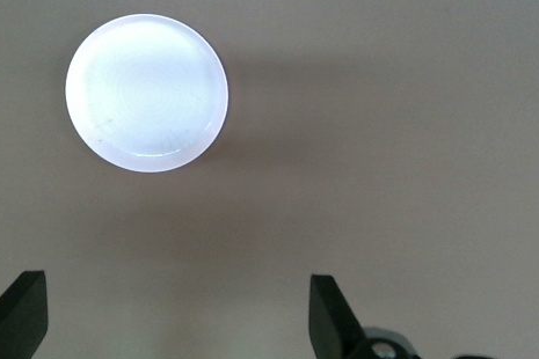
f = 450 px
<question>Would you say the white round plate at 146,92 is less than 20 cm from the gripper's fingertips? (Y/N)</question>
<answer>N</answer>
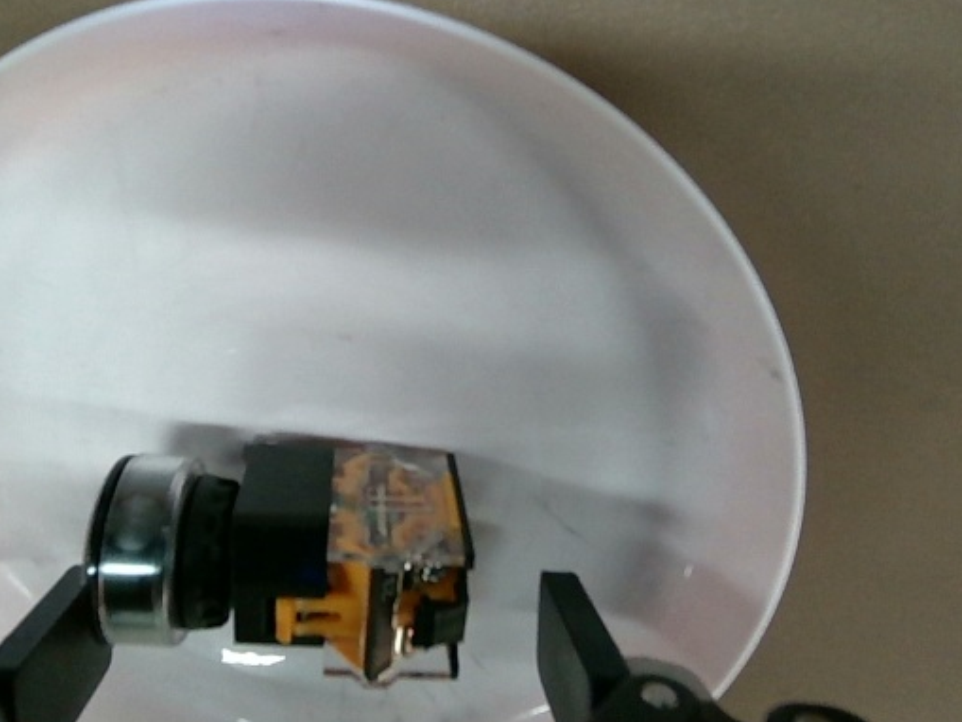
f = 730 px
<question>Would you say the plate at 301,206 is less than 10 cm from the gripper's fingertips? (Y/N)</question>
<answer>Y</answer>
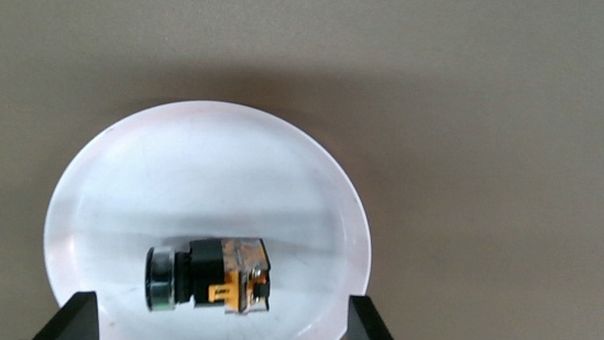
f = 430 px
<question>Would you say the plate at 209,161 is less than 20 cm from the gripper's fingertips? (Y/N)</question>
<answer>Y</answer>
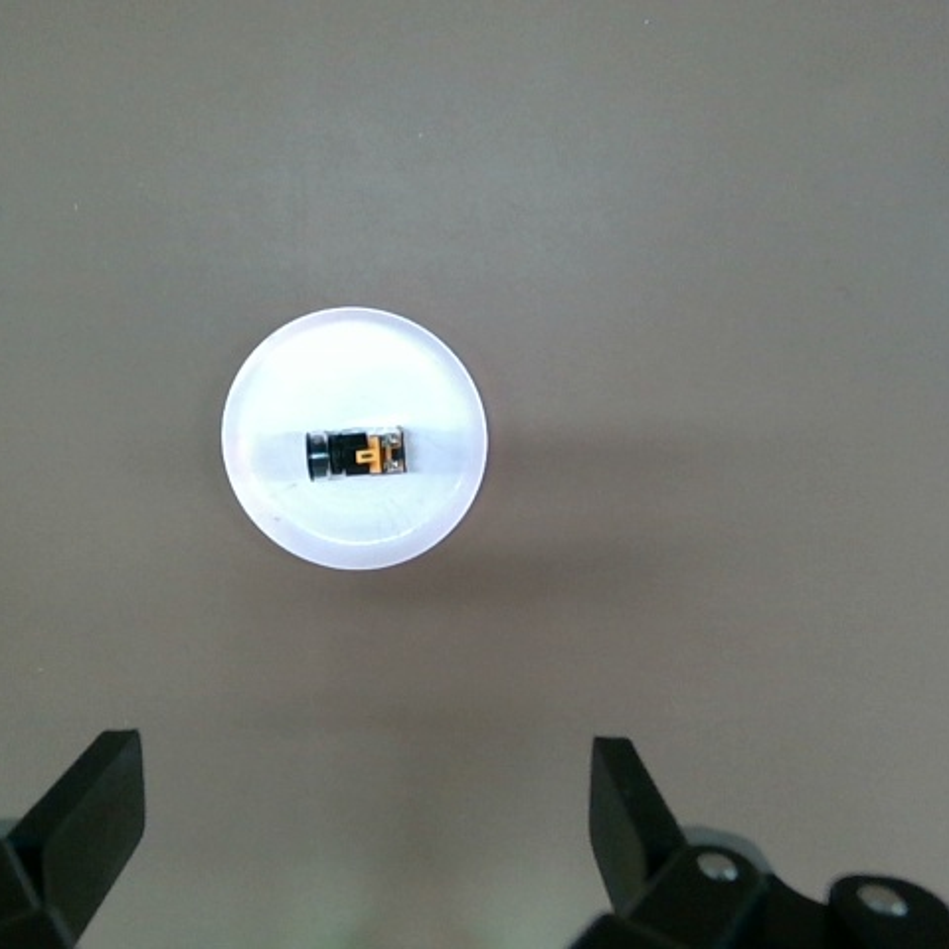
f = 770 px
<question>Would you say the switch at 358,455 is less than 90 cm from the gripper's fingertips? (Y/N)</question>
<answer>Y</answer>
